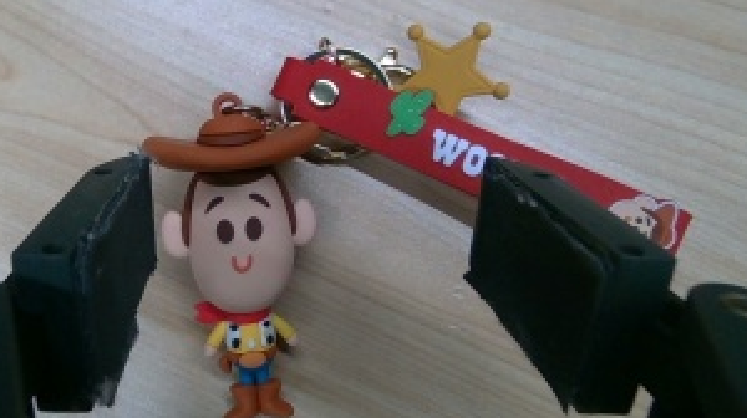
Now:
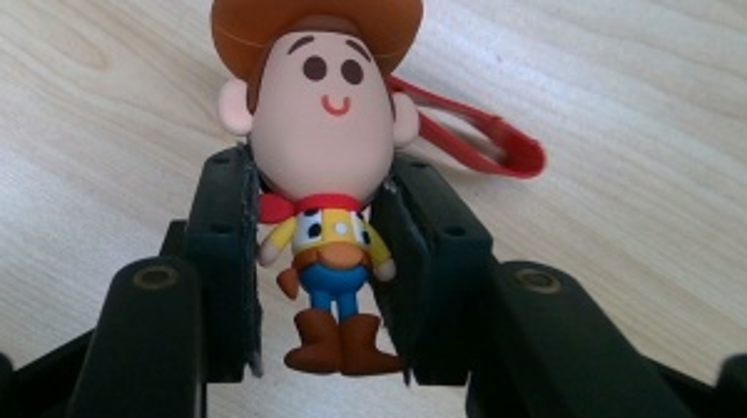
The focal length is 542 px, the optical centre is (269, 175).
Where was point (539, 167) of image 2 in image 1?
moved
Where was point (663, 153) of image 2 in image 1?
[744, 124]
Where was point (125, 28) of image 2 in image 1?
[36, 28]
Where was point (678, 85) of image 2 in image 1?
[739, 41]
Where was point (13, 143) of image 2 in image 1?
out of view
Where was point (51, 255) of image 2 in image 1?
out of view
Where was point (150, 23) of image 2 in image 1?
[67, 20]
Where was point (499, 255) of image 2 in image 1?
hidden
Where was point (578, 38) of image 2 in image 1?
out of view
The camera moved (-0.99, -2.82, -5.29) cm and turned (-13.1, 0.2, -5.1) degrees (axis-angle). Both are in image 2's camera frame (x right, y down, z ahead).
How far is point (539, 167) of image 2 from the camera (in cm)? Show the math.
In image 1: it moved, so can't triangulate
Depth ≈ 19.3 cm
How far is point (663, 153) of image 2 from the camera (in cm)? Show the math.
In image 1: (744, 124)
Lens distortion: small
With the camera's turn undone = (744, 124) rotated by (13.1, -0.2, 5.1) degrees = (768, 40)
Shift in y = 40 − 153 = -113 px
Pixels from centre = 40 − 175 = -135 px
Depth = (focal length × move down − pixels from centre × move ahead) ÷ shift = (542 × (-2.82) − (-135) × (-5.29)) ÷ (-113) = (-1528.44 − 714.15) ÷ (-113) = -2242.59 ÷ (-113) = 19.8 cm
